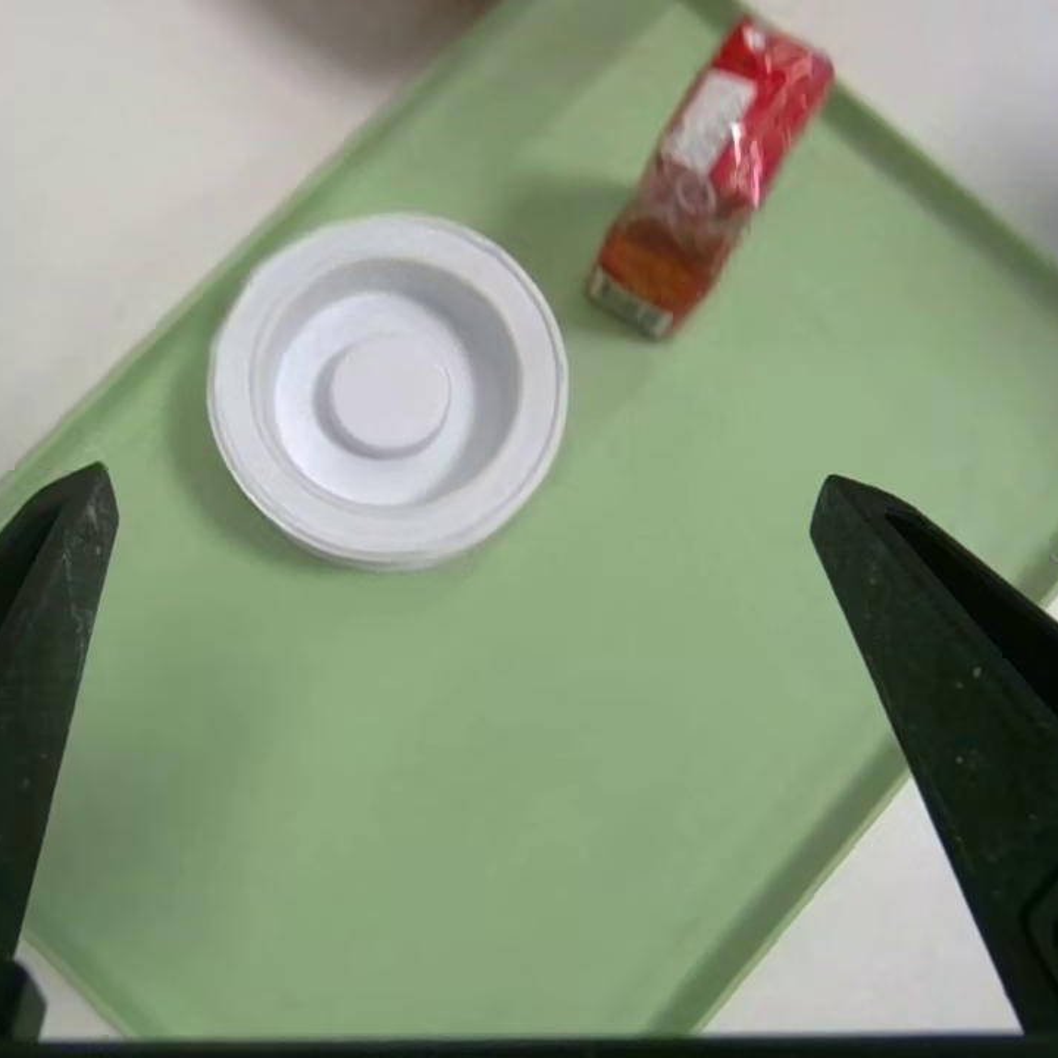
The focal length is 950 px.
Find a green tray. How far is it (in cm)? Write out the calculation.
Location: (472, 791)
Edge pixels: (214, 278), (824, 873)
Span in the image = sqrt((824 - 214)^2 + (873 - 278)^2) = 852 px
True span: about 27.5 cm
Distance from the camera = focal length * true span / span in the image = 950 * 27.5 / 852 = 30.7 cm
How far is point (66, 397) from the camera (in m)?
0.316
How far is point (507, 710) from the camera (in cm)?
30.1
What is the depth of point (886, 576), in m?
0.104
